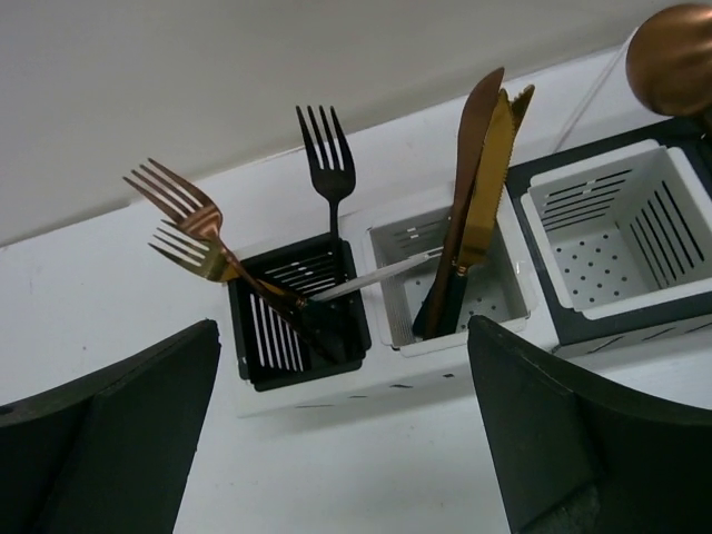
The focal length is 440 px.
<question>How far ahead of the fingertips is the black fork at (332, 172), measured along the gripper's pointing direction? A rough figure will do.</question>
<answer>Depth-wise, along the approach, the black fork at (332, 172) lies in front of the fingers by 12 cm.</answer>
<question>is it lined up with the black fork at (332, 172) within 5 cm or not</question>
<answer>yep</answer>
